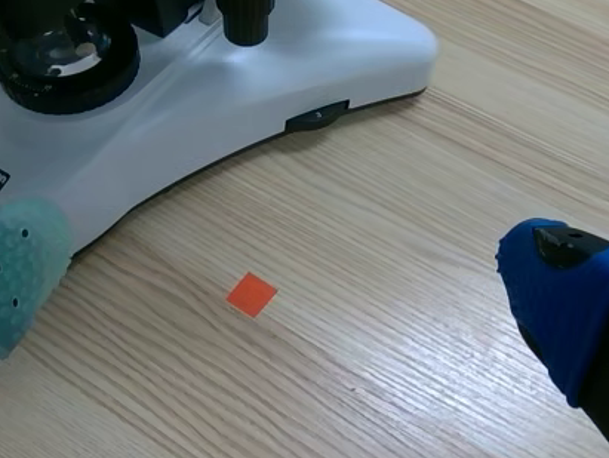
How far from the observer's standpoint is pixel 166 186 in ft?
1.007

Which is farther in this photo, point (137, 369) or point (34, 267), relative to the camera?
point (137, 369)

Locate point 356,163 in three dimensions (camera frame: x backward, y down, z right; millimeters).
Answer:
(-347, -39, 31)

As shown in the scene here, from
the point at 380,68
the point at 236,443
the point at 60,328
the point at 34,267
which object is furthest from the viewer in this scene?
the point at 380,68

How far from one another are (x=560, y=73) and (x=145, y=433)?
0.349m

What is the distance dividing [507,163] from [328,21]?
139 millimetres

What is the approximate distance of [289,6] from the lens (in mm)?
325

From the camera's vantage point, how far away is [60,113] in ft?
0.855

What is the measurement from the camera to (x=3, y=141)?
0.266m

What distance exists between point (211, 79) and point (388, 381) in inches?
6.84

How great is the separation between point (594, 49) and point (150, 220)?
0.335 metres

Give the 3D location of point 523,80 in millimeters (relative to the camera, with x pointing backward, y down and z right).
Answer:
(-391, -102, 151)

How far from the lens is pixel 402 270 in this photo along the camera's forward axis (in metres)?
0.314

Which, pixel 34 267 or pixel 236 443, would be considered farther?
pixel 236 443

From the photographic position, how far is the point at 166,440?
0.866ft

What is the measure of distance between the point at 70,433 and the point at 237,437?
2.94 inches

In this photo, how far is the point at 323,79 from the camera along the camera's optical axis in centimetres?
31.9

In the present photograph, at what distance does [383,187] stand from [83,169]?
0.539 feet

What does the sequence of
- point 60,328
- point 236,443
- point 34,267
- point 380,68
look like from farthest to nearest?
point 380,68
point 60,328
point 236,443
point 34,267

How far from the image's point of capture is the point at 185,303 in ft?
0.976

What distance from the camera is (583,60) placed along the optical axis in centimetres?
40.6

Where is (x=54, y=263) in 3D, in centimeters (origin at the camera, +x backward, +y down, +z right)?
(-11.4, 0.7, -4.9)
